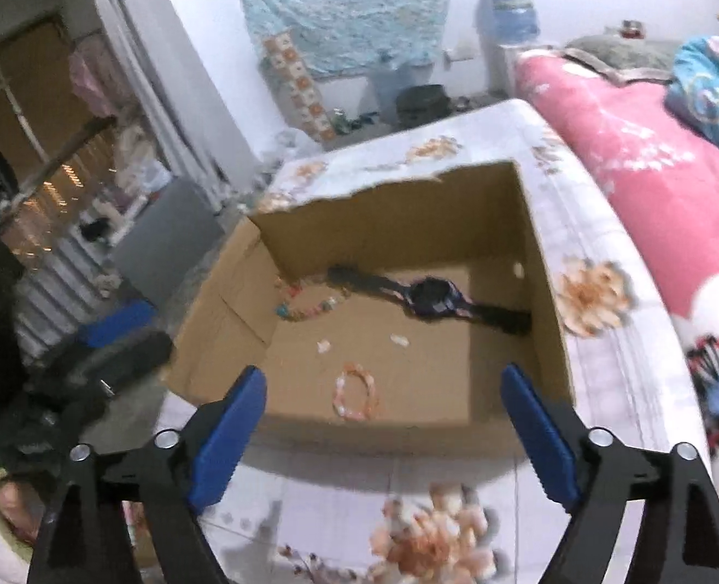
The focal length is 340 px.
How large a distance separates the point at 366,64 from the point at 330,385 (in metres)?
2.011

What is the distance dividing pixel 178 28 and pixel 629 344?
6.533 feet

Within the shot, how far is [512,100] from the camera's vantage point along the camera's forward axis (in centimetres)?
55.7

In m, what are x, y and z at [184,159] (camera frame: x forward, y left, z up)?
(1.597, 0.993, 0.726)

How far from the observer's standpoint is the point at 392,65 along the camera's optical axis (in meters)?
1.613

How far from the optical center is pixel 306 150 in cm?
178.2

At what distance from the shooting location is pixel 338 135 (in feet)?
6.427

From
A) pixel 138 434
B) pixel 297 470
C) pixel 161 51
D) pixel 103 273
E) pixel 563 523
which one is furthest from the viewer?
pixel 103 273

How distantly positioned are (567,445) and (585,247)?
0.290 m

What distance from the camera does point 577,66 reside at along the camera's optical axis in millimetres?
494

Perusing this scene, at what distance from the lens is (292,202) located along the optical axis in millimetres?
600

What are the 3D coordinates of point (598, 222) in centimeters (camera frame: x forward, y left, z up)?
(28.5, -25.2, 7.2)

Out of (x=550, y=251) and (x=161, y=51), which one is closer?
(x=550, y=251)

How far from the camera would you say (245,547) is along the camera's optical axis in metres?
0.231

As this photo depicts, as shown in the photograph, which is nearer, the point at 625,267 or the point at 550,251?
the point at 625,267

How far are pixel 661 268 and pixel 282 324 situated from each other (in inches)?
16.41

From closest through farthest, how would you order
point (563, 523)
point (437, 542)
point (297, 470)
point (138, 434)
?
1. point (563, 523)
2. point (437, 542)
3. point (297, 470)
4. point (138, 434)

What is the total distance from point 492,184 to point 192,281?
1.570 metres

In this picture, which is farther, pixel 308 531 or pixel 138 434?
pixel 138 434

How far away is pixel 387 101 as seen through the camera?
70.00 inches

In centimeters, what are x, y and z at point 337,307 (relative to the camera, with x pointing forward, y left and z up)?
(37.6, 2.4, -1.7)

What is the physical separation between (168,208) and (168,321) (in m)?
0.534

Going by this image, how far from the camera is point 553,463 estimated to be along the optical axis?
6.2cm
